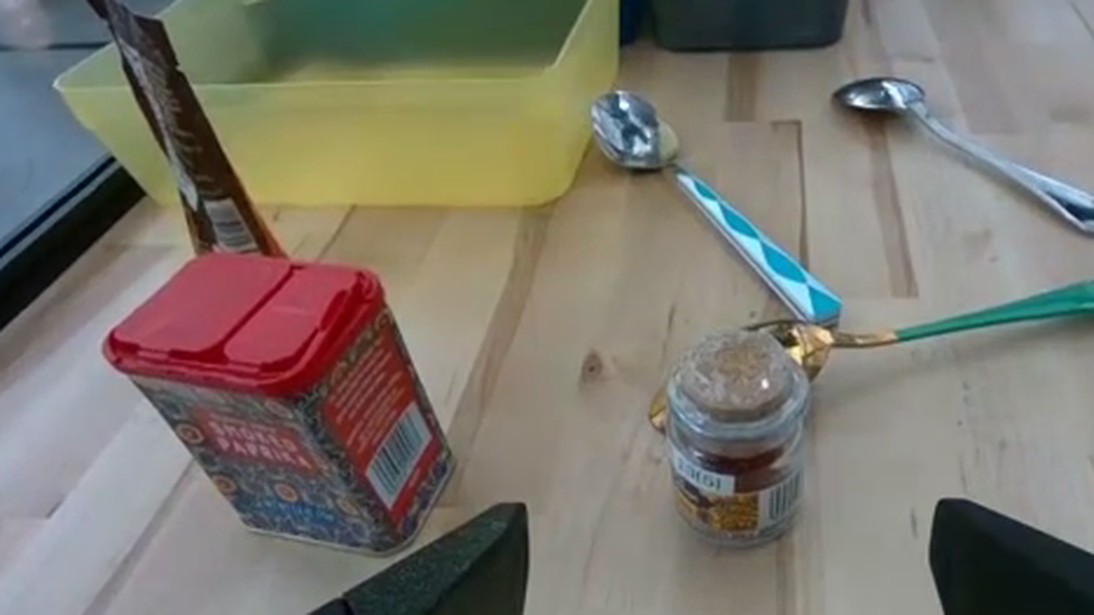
Which sits closer to the camera, the packet or the small spice jar at (737, 389), in this frame?
The small spice jar
Measure the width of the small spice jar at (737, 389) from the image. [cm]
3.7 cm
How far away does the yellow bin sit from the point where this was shot, in cm?
33.5 cm
How long would a straight line from the yellow bin at (400, 87) to the packet at (227, 230) be, in cm?
9.8 cm
